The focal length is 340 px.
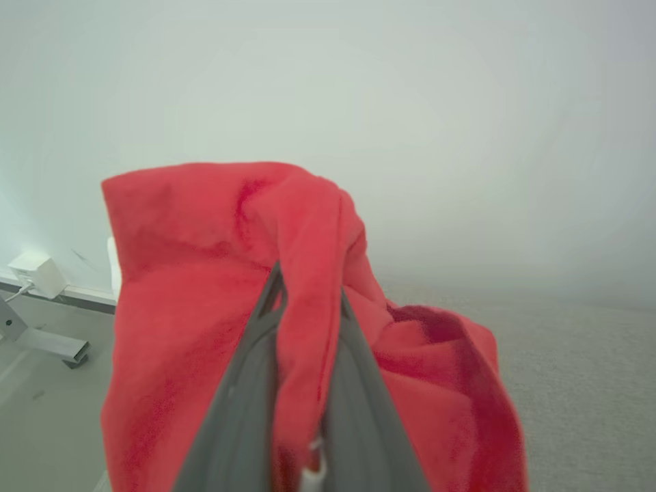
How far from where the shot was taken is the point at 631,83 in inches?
12.67

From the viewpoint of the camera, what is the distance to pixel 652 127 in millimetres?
338

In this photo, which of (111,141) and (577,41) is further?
(111,141)

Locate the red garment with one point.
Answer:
[178, 287]

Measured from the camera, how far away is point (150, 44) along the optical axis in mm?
373

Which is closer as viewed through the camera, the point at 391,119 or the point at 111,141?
the point at 391,119

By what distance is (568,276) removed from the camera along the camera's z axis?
438mm

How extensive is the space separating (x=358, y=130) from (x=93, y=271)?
58.3 centimetres

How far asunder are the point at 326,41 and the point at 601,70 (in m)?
0.26

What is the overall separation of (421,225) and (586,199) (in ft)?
0.58

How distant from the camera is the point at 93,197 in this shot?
1.675 ft

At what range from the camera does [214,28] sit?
35.4 cm

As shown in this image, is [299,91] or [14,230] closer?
[299,91]

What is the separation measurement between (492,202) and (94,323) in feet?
2.76

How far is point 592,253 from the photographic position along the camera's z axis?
41.8 centimetres

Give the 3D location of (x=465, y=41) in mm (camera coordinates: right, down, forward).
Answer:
(131, -195, 328)

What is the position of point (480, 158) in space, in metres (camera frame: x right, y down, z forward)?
(0.167, -0.097, 0.381)

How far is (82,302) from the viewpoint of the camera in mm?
691
